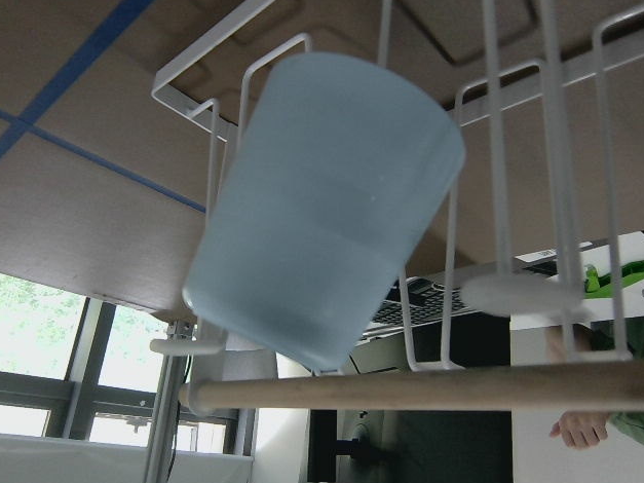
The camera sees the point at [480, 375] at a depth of 15.0 centimeters.
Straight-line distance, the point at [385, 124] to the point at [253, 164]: 4.1 centimeters.
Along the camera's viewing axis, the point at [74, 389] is 193.5 centimeters out.
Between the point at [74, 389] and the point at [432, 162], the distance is 217.0 centimeters.
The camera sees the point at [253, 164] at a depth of 14.3 centimeters.
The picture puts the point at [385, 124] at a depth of 13.3 centimeters.
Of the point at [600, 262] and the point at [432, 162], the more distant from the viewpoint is the point at [600, 262].
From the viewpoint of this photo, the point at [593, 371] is 13.0 centimeters away.
